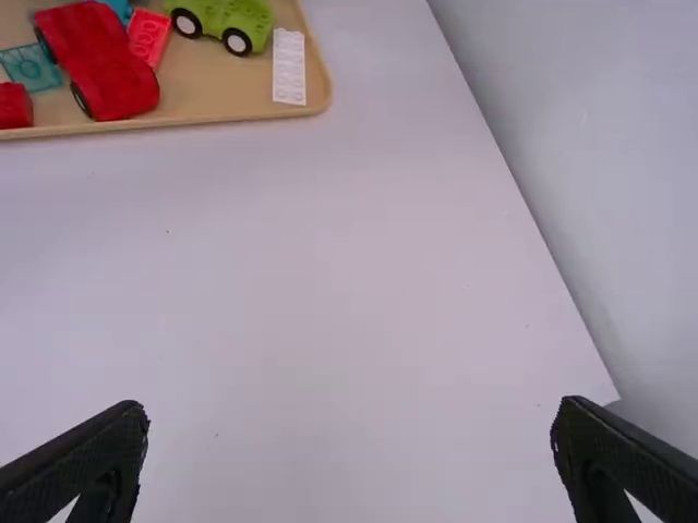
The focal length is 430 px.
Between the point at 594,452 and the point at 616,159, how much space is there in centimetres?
38.0

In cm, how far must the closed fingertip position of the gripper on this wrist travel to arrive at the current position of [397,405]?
24.4

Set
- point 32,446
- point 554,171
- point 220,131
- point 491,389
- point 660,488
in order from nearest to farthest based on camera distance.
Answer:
point 660,488 < point 32,446 < point 491,389 < point 220,131 < point 554,171

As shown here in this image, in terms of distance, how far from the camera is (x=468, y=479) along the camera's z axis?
12.52 inches

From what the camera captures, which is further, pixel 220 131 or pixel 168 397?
pixel 220 131

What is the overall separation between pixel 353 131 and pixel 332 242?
0.418 feet

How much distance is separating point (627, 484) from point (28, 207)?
0.38 meters

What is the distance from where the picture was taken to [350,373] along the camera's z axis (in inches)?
12.83

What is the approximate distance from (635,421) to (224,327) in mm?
386

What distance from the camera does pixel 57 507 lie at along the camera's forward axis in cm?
6.8

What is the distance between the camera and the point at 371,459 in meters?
0.30

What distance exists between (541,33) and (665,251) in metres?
0.24

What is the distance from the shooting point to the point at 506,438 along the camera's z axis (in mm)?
339

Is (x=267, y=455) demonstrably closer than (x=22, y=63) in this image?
Yes

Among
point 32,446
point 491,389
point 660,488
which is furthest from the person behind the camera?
point 491,389

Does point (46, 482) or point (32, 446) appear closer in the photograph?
point (46, 482)

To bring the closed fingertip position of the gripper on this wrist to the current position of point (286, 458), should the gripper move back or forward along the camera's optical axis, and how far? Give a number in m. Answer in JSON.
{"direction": "forward", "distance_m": 0.196}

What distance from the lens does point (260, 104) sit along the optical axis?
0.40 m

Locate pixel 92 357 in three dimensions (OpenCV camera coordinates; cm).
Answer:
(-17.2, 6.1, 28.3)

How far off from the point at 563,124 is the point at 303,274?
30.0 centimetres

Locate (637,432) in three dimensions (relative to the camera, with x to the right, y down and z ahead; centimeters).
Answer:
(5.0, 2.9, 7.3)

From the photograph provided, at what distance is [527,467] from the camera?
0.33m

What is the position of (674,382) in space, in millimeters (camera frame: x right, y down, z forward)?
(279, 100, 364)

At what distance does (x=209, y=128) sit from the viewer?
14.91 inches

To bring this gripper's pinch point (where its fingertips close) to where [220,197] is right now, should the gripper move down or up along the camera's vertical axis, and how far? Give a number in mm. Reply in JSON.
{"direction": "up", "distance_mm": 92}

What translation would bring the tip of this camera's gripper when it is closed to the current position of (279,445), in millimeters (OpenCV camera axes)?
(-49, 88, 198)

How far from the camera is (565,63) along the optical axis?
0.41 m
